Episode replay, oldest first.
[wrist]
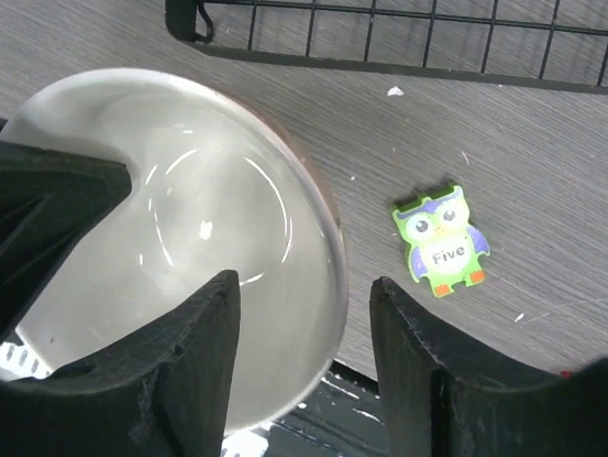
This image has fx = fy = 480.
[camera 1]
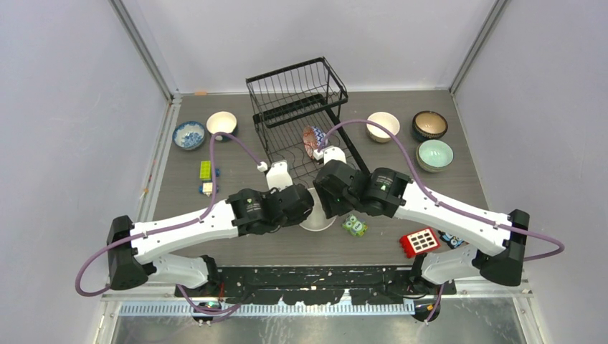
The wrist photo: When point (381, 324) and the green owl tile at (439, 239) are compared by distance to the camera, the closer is point (381, 324).
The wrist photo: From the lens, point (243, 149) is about 17 cm away.
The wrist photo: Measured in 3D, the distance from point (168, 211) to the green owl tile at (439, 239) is 19 cm.
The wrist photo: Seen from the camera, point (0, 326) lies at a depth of 14 cm.
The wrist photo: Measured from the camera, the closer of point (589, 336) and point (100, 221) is point (100, 221).
